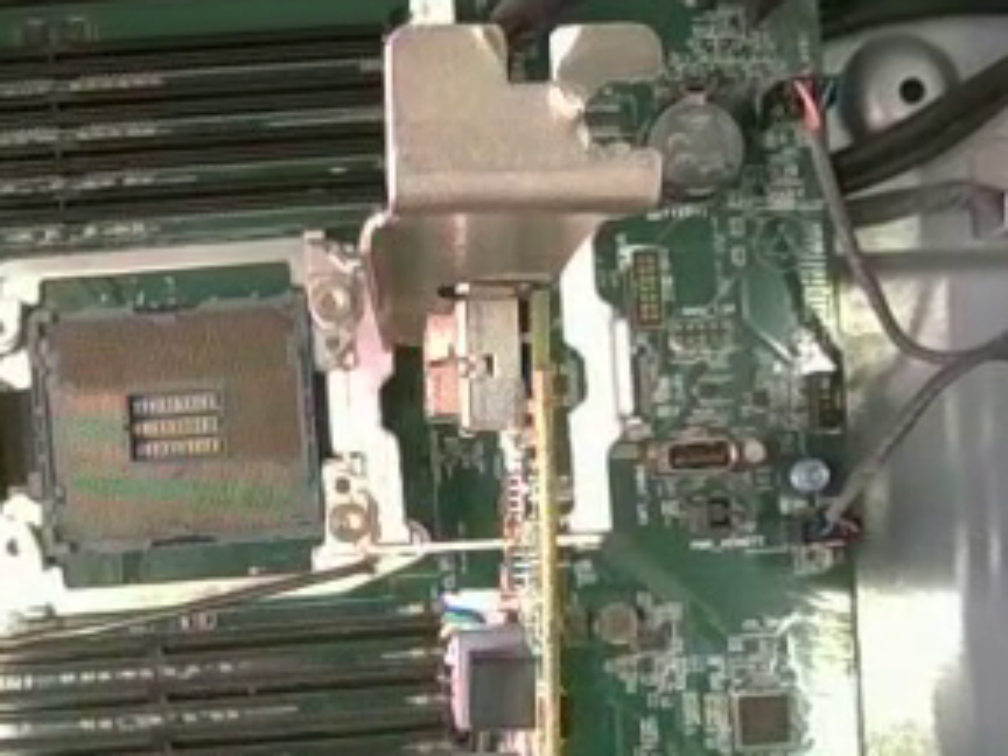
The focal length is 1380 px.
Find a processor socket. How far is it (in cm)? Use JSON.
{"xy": [148, 414], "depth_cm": 29.1}
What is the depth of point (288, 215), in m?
0.290
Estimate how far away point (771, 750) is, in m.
0.299
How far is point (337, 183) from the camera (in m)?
0.288
